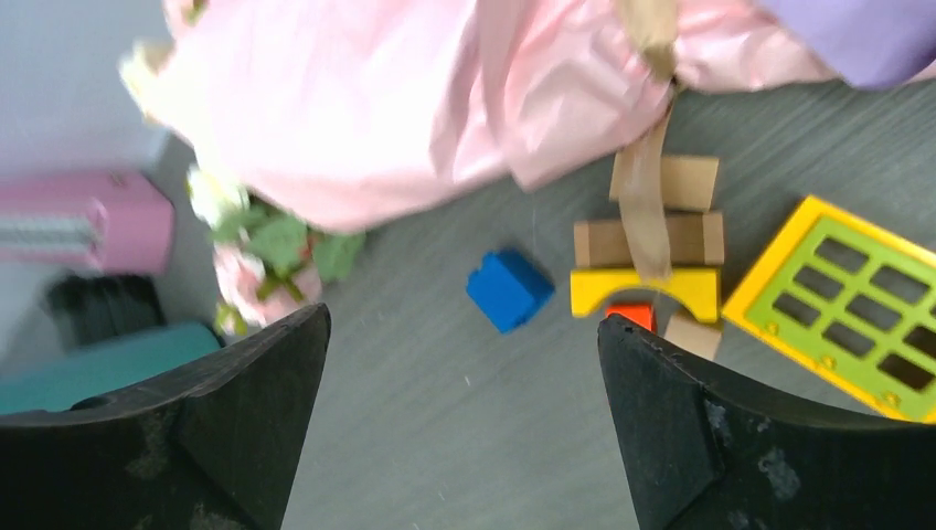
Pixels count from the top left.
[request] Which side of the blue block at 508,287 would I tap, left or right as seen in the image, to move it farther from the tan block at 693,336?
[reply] Right
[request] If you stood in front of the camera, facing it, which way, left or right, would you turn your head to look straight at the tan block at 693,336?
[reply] Left
